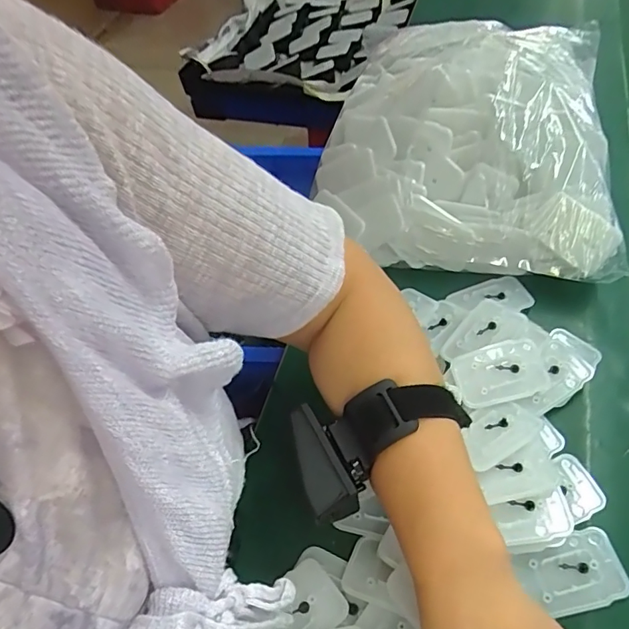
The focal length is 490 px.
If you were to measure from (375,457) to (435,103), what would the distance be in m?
0.348

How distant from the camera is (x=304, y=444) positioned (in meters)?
0.293

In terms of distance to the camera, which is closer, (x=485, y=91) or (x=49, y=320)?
(x=49, y=320)

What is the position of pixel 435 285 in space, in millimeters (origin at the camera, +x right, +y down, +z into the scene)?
(110, -24, 437)

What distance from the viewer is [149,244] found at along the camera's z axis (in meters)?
0.200

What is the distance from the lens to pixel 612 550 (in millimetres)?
276

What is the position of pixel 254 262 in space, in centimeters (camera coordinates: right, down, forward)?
(-2.9, -2.5, 25.7)

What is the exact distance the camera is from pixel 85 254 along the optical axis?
0.179 metres

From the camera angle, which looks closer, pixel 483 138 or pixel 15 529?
pixel 15 529

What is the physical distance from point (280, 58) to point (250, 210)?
34.88 inches

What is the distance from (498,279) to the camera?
42.7 centimetres

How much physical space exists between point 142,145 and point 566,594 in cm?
32.5

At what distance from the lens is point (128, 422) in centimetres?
17.3

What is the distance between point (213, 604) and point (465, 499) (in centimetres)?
13.1

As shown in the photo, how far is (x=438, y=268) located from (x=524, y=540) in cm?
24.5

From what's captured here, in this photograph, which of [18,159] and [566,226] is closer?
[18,159]

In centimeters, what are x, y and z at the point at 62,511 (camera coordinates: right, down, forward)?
(-8.3, 6.7, 16.8)

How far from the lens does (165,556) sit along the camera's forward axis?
181 millimetres

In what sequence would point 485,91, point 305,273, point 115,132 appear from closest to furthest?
1. point 115,132
2. point 305,273
3. point 485,91

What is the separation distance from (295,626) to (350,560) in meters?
0.051

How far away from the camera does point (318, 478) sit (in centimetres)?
27.4

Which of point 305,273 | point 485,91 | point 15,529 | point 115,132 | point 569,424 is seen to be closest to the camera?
point 15,529

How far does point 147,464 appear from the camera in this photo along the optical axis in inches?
6.91
